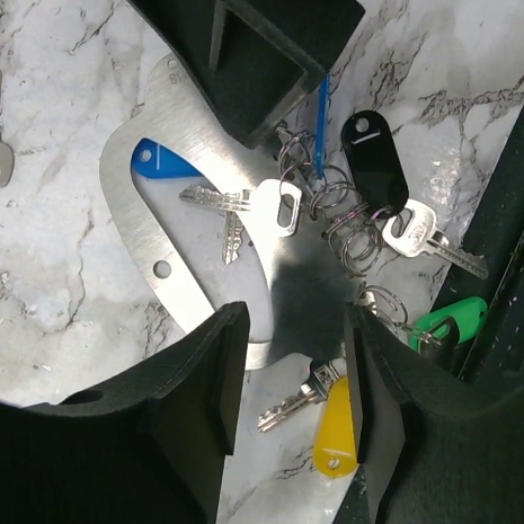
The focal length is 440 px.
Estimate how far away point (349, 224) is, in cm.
20.1
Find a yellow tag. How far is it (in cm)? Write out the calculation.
Position in the image: (332, 455)
Edge pixels: (328, 396), (336, 477)
Size in pixels = √((336 - 328)² + (477 - 396)²) = 81 px
Physical size ≈ 3.7 cm
Depth = focal length × physical size / size in pixels = 440 × 3.7 / 81 = 20.1 cm
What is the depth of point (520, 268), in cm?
20.7
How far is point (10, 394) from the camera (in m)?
0.199
